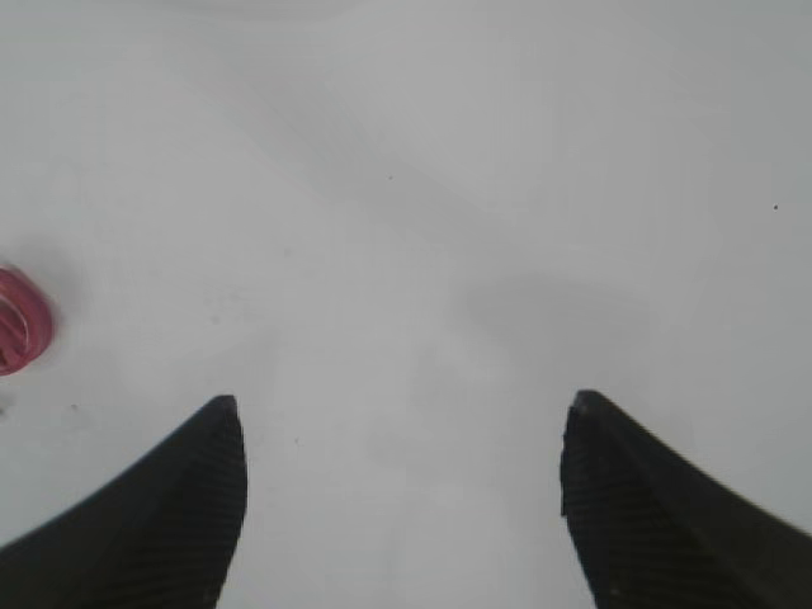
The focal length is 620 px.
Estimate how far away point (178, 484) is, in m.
0.086
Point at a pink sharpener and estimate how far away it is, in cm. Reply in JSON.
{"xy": [20, 321], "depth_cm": 25.6}
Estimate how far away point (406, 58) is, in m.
0.280
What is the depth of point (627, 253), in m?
0.312
